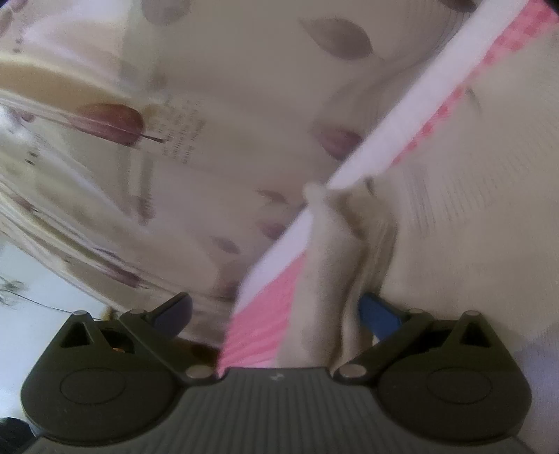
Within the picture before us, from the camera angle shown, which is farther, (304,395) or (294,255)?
(294,255)

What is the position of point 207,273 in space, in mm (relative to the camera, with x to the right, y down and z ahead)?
(-185, 117, 689)

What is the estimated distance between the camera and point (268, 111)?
33.2cm

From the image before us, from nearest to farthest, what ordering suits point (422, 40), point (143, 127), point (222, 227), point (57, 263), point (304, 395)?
1. point (304, 395)
2. point (422, 40)
3. point (143, 127)
4. point (222, 227)
5. point (57, 263)

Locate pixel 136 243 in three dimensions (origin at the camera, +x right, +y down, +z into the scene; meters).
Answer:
(-0.362, 0.034, 0.611)

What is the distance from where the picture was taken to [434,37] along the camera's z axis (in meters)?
0.19

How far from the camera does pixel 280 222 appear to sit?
1.701 feet

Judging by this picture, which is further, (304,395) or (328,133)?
(328,133)

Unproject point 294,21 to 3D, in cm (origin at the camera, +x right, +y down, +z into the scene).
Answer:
(2.2, -24.0, 22.6)

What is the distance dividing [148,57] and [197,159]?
185 millimetres

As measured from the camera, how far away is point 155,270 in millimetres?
647

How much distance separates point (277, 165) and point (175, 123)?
0.17 m

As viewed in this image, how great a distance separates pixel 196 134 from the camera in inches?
13.91

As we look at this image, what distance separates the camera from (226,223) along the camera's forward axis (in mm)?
557

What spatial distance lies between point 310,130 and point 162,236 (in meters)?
0.46

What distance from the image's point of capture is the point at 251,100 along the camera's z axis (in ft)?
1.06

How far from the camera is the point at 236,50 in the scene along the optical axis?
0.870 ft

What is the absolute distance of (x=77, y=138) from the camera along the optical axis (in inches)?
16.28

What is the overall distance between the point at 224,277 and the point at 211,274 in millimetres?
37

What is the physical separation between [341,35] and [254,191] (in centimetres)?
29.9

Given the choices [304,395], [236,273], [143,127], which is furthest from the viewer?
[236,273]

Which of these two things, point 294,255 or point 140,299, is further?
point 140,299

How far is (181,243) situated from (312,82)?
49.8cm
